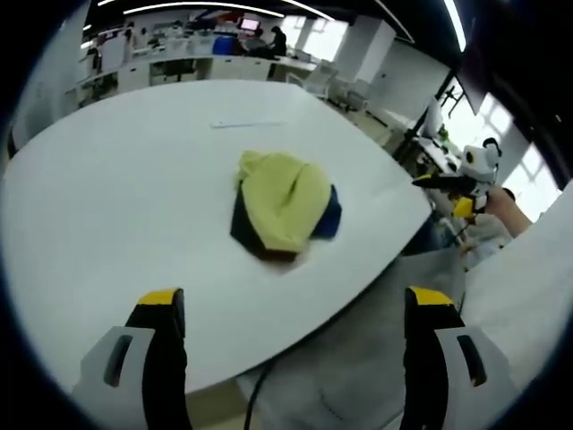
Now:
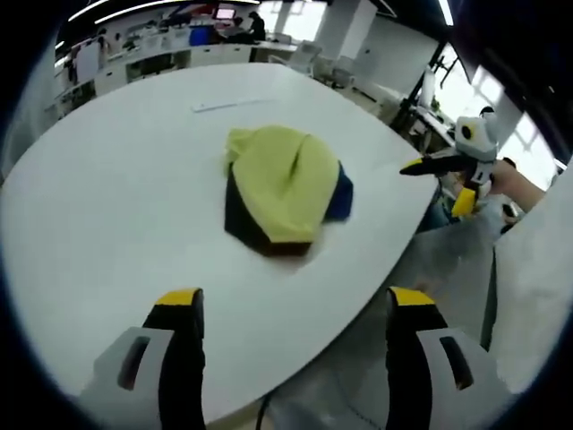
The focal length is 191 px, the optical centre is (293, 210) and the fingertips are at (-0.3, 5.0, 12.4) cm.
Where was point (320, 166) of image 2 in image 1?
[313, 191]
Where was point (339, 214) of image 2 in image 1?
[326, 233]
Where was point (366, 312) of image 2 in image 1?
[338, 320]
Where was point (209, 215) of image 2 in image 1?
[218, 221]
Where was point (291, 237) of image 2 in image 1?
[282, 247]
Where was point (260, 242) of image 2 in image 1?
[257, 248]
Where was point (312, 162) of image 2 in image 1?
[307, 188]
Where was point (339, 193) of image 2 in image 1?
[328, 215]
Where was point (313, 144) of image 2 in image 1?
[310, 172]
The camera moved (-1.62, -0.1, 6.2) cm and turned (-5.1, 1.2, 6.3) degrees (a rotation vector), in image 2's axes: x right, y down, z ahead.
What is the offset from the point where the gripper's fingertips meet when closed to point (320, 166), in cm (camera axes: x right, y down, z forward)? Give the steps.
Match in image 1: (313, 191)
Lens distortion: small
Without the rotation = (313, 191) rotated by (5.1, -1.2, -6.3) degrees = (306, 172)
Shift in x = 306 - 320 = -14 px
Pixels from centre = 306 - 293 = 13 px
Depth = (focal length × move right - pixels from centre × move ahead) / shift = (191 × (-1.62) - 13 × 6.2) / (-14) = (-309.42 - 80.6) / (-14) = -390.02 / (-14) = 27.9 cm
Right of the camera ≈ 4.1 cm
Down from the camera ≈ -6.6 cm
From the fingertips = (right, down, depth) - fingertips = (4.1, -6.6, 27.9) - (-0.3, 5.0, 12.4) = (4.4, -11.6, 15.5) cm
Between the fingers? no
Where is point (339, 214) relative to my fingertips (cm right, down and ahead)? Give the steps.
Match in image 1: (326, 233)
Lens distortion: small
Without the rotation = (326, 233) rotated by (5.1, -1.2, -6.3) degrees = (323, 212)
Shift in x = 323 - 339 = -16 px
Pixels from centre = 323 - 293 = 30 px
Depth = (focal length × move right - pixels from centre × move ahead) / shift = (191 × (-1.62) - 30 × 6.2) / (-16) = (-309.42 - 186) / (-16) = -495.42 / (-16) = 31.0 cm
Right of the camera ≈ 7.6 cm
Down from the camera ≈ 0.7 cm
From the fingertips = (right, down, depth) - fingertips = (7.6, 0.7, 31.0) - (-0.3, 5.0, 12.4) = (7.9, -4.3, 18.6) cm
Between the fingers? no
